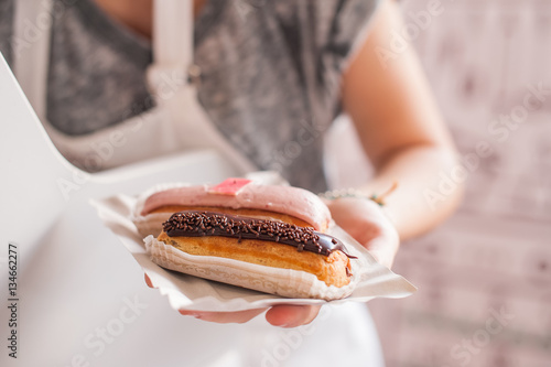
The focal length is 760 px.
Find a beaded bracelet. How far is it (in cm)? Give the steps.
Location: (357, 194)
Endpoints: (319, 195), (397, 186)
Size in pixels = sqrt((397 - 319)^2 + (195 - 186)^2) = 79 px
Actual size: about 6.0 cm
Distance = focal length * actual size / size in pixels = 760 * 6.0 / 79 = 57.7 cm
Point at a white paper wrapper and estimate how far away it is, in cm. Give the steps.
Location: (239, 295)
Endpoints: (100, 218), (413, 291)
Size in pixels = sqrt((413 - 100)^2 + (291 - 218)^2) = 321 px
Actual size: about 19.6 cm
Distance = focal length * actual size / size in pixels = 760 * 19.6 / 321 = 46.4 cm
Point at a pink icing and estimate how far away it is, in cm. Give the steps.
Location: (249, 200)
Endpoints: (148, 197), (326, 206)
Size in pixels = sqrt((326 - 148)^2 + (206 - 197)^2) = 178 px
Actual size: about 12.1 cm
Distance = focal length * actual size / size in pixels = 760 * 12.1 / 178 = 51.7 cm
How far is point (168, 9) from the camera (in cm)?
65.7
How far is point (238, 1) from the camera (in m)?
0.697
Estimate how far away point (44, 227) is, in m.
0.484
